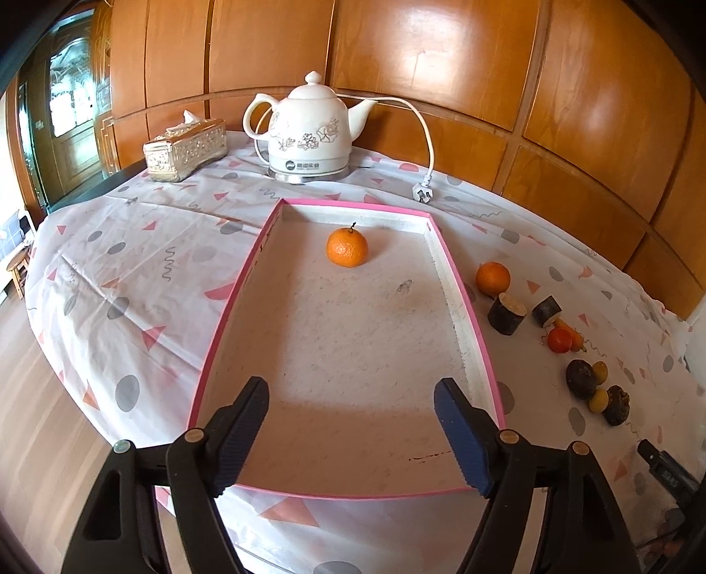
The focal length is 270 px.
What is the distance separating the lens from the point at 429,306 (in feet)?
0.79

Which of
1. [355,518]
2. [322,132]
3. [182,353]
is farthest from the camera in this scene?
[322,132]

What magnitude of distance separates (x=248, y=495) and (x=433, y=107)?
0.59 metres

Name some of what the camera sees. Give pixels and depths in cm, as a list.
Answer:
- pink tray (463, 310): 21.4 cm

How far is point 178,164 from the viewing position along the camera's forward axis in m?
0.40

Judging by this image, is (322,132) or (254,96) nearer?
(322,132)

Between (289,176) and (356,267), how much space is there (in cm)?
25.3

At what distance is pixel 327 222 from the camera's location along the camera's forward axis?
31.8cm

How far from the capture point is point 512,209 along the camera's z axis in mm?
424

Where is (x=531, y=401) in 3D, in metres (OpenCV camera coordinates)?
(0.155, 0.081, 0.184)

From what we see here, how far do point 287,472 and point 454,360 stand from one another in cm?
14.8

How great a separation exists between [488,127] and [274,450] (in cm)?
56.0

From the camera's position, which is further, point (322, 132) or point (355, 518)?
point (322, 132)

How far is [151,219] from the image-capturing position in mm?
318

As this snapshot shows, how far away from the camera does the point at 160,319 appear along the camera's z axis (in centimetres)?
19.9

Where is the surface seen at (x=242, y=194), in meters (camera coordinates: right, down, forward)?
(-0.166, -0.173, 0.368)

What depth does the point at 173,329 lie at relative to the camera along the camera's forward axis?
7.62 inches

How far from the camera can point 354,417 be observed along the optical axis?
164mm
